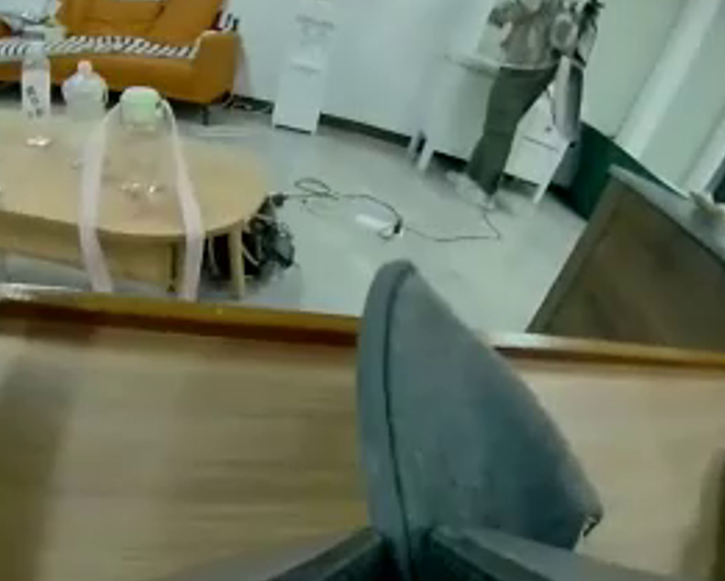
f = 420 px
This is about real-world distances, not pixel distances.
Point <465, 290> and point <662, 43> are 10.0 feet apart.
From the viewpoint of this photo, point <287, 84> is 8.5 feet away.
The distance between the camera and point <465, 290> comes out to 5.5 feet.
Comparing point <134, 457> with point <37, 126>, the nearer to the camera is point <134, 457>.
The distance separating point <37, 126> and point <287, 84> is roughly 6.6 feet.
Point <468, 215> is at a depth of 7.6 feet.
